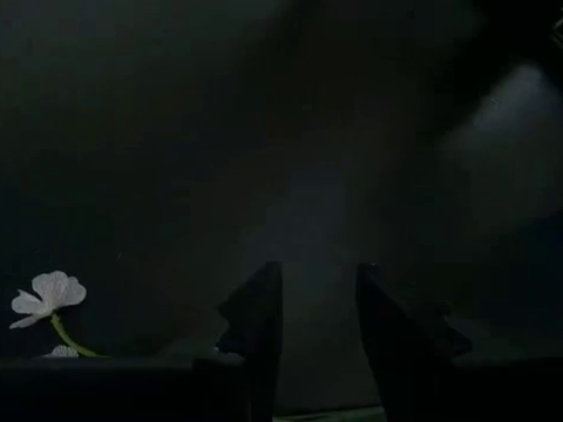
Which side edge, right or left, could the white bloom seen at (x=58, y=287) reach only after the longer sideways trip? right
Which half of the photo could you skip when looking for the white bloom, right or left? right
